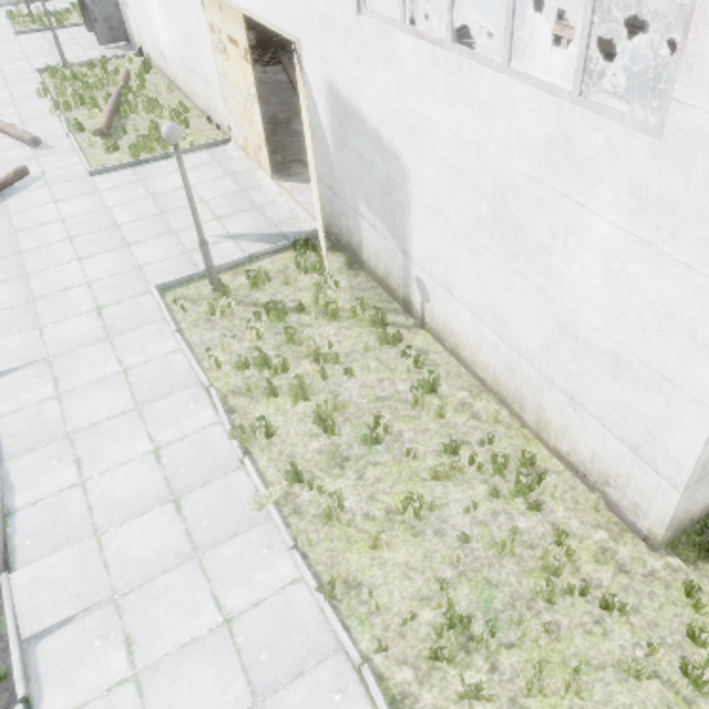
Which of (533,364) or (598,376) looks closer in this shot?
(598,376)

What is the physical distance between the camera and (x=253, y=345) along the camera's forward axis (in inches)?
433

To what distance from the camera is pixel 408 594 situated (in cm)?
742

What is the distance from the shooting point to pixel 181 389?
10.3 m

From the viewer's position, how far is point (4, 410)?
10350 millimetres

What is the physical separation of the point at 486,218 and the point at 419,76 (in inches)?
84.2

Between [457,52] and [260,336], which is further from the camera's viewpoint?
[260,336]

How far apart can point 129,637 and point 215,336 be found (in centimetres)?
522

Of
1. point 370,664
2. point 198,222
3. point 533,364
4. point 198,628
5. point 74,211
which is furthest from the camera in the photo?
point 74,211

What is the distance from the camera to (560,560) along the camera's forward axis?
7104mm

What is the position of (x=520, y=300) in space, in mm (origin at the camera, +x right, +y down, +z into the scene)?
(2249, -740, 7891)

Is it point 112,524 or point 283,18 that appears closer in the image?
point 112,524

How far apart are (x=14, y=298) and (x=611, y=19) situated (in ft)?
60.3

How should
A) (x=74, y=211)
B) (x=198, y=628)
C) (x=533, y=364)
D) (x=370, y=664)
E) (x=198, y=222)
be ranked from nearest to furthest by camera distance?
(x=370, y=664) < (x=198, y=628) < (x=533, y=364) < (x=198, y=222) < (x=74, y=211)

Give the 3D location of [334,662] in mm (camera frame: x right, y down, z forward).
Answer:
(-171, 3376, 6969)

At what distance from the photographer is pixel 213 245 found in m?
13.6

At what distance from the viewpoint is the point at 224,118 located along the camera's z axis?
56.9ft

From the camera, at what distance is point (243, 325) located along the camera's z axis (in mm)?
11445

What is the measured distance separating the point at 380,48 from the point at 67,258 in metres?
8.43

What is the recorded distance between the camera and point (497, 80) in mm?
6615

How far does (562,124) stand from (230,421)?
21.2 ft

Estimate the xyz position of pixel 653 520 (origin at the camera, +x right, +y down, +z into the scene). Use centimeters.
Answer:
(369, 202, 718)

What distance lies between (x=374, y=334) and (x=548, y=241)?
4.57m
